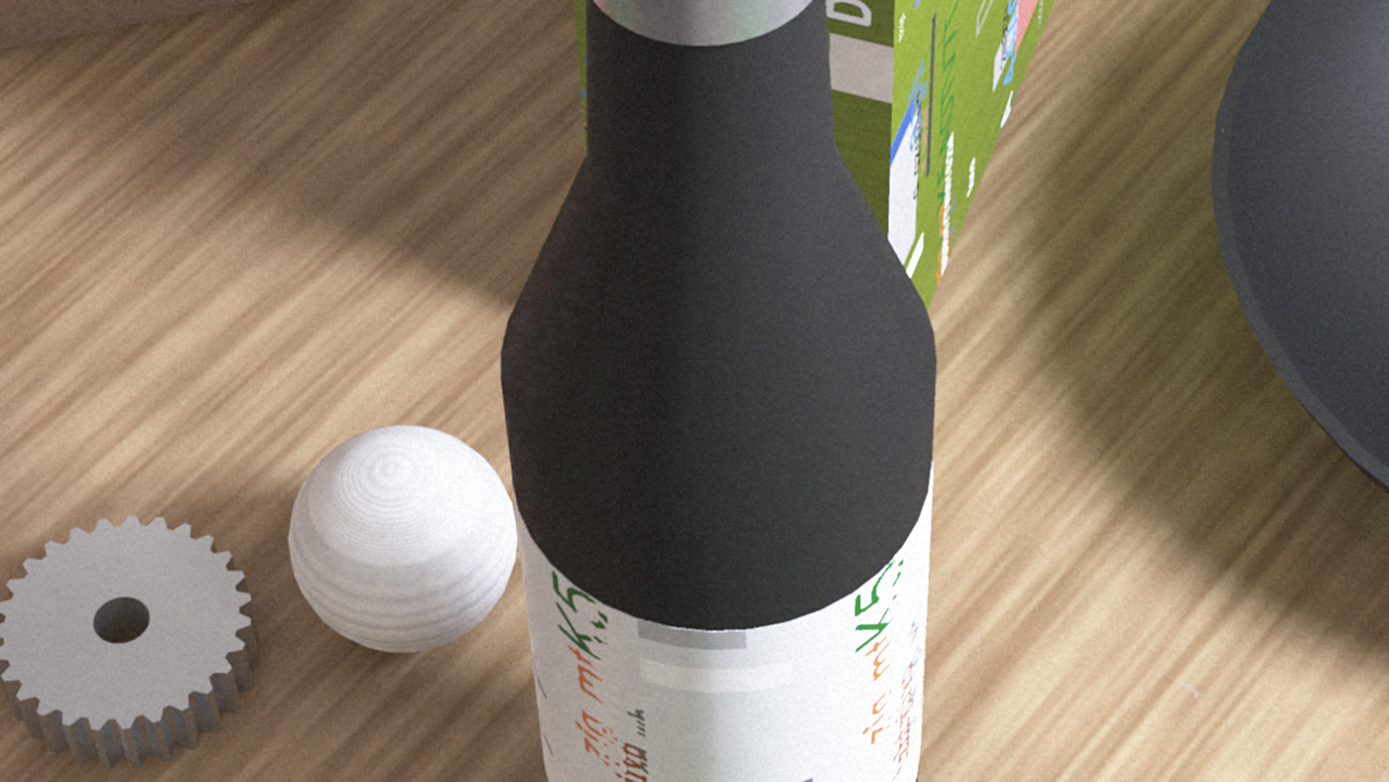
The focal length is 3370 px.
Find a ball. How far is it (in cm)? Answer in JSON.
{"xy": [402, 538], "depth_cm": 57.2}
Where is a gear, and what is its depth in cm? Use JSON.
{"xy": [143, 675], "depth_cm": 58.4}
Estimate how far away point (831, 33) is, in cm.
55.6
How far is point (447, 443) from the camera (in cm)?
58.5
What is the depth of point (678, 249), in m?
0.422
